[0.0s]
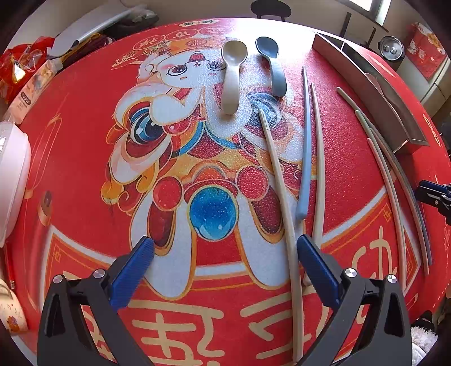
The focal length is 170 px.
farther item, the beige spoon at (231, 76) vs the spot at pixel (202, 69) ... The spot at pixel (202, 69).
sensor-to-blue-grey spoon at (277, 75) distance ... 15.7 centimetres.
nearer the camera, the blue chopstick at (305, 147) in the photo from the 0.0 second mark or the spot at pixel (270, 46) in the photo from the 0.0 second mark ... The blue chopstick at (305, 147) in the photo from the 0.0 second mark.
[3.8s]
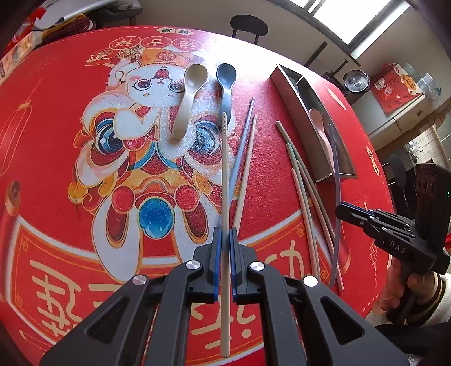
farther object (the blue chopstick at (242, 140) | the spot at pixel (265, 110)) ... The spot at pixel (265, 110).
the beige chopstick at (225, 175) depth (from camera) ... 14.8 centimetres.
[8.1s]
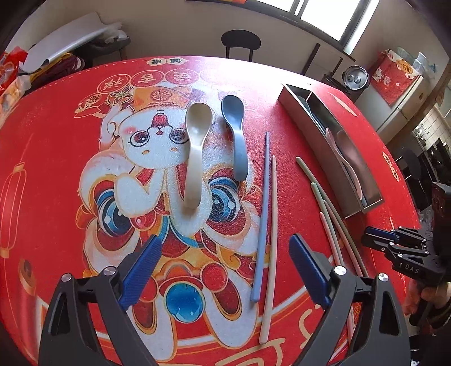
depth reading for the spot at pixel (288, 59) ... 103.1 centimetres.
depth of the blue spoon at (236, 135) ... 20.8 centimetres.
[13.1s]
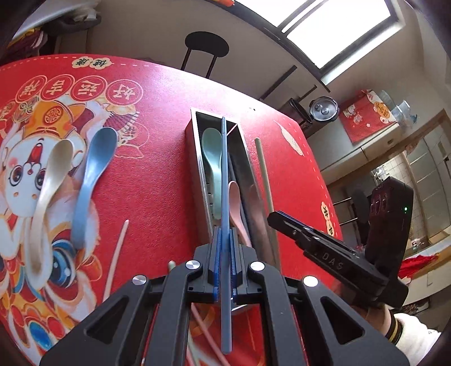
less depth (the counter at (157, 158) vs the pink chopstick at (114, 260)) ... The pink chopstick.
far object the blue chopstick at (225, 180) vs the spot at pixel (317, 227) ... The spot at pixel (317, 227).
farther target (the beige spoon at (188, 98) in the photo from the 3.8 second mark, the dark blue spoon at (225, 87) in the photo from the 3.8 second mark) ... The dark blue spoon.
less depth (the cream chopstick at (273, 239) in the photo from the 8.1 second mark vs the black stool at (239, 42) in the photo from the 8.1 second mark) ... The cream chopstick.
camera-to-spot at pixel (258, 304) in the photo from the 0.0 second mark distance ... 9.8 centimetres.
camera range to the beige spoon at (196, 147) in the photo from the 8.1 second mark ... 18.6 centimetres.
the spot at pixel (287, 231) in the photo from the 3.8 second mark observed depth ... 20.0 centimetres.
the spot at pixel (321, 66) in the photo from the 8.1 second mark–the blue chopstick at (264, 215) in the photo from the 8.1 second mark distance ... 165.1 centimetres.
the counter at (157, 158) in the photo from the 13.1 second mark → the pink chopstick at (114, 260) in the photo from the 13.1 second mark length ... 14.5 centimetres.
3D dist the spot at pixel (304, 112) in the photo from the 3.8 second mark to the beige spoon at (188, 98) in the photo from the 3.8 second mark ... 19.0 centimetres.
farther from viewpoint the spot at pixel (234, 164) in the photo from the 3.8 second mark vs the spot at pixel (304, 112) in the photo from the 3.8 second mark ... The spot at pixel (304, 112) in the photo from the 3.8 second mark.
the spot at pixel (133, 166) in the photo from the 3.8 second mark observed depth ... 16.2 centimetres.
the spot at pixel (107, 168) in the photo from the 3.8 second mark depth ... 15.0 centimetres.
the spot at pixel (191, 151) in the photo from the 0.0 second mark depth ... 14.0 centimetres.
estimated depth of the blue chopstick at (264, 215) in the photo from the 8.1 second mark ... 18.2 centimetres.
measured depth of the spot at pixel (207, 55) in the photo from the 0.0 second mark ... 20.3 centimetres.
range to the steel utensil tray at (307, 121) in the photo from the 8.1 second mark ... 25.5 centimetres.
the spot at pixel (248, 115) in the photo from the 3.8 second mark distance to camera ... 24.4 centimetres.
